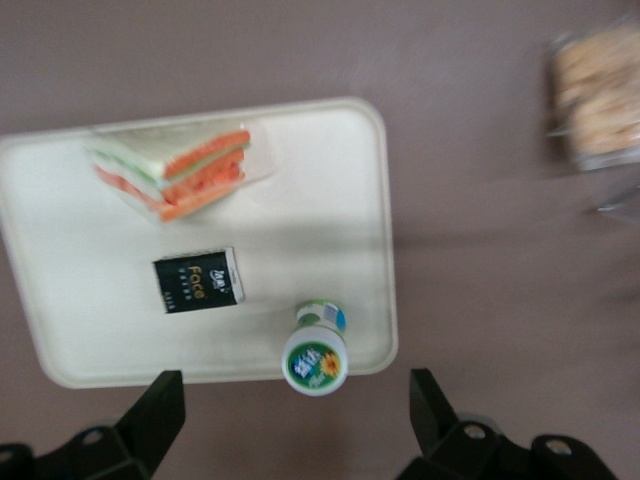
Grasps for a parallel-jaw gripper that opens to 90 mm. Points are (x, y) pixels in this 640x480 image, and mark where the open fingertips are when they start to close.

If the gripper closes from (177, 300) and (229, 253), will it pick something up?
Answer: No

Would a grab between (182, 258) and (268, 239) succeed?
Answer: No

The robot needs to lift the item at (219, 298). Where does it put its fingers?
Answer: [[193, 240], [211, 312]]

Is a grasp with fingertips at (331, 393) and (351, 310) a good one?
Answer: Yes

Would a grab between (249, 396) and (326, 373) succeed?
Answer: No

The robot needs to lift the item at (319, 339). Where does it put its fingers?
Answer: [[274, 342], [359, 355]]

